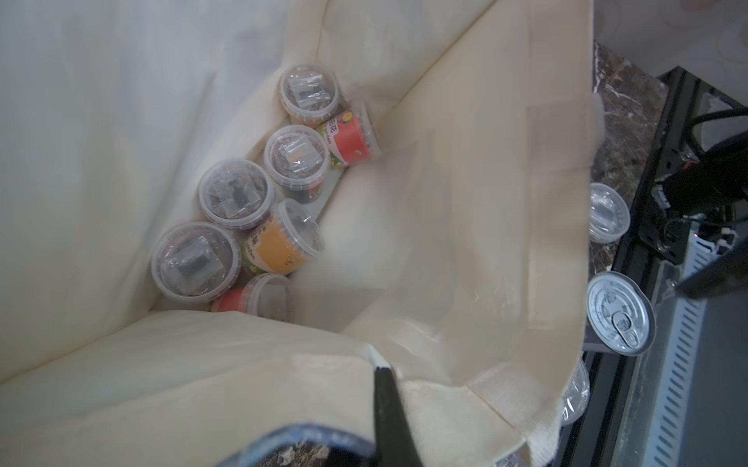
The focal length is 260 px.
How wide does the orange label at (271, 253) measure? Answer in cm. To grasp the orange label at (271, 253), the gripper must open about 4.6 centimetres.
